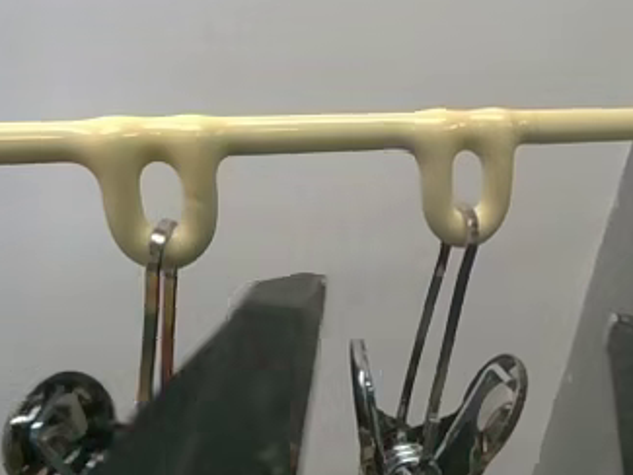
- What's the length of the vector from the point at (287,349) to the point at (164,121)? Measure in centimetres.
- 6.9 cm.
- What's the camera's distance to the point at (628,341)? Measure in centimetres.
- 10.0 cm.
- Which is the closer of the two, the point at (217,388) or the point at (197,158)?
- The point at (217,388).
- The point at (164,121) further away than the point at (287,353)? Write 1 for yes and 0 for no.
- 1
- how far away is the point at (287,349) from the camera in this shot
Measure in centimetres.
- 8.0 cm.
